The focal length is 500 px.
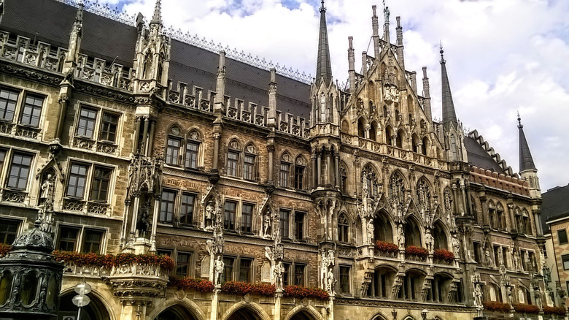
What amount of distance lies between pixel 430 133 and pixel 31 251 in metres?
31.5

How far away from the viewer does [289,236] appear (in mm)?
28844

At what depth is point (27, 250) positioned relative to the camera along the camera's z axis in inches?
434

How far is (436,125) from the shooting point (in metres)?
38.7

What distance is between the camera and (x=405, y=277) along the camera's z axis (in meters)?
32.1

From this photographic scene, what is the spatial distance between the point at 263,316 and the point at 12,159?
14.0 metres

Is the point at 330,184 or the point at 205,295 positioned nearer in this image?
the point at 205,295

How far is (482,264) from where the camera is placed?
37562 millimetres

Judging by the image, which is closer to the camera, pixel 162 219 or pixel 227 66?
pixel 162 219

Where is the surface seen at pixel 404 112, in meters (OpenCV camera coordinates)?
(8.74, -3.43, 36.53)

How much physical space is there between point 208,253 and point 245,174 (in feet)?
17.2

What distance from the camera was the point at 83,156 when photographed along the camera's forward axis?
23.5 m

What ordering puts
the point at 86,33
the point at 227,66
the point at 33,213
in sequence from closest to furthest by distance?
the point at 33,213 < the point at 86,33 < the point at 227,66

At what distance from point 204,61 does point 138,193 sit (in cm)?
1227

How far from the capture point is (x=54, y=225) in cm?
2167

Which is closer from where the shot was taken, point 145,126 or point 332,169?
point 145,126

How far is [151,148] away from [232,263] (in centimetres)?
728

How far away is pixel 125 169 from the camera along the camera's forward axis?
80.4 ft

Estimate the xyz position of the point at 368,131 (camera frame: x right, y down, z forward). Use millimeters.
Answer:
(5650, -1900, 33938)

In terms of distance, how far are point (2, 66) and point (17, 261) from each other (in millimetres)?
14960

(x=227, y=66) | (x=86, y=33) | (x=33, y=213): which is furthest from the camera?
(x=227, y=66)

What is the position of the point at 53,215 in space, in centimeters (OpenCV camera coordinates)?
(-999, 238, 2170)

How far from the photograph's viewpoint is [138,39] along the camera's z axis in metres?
28.1
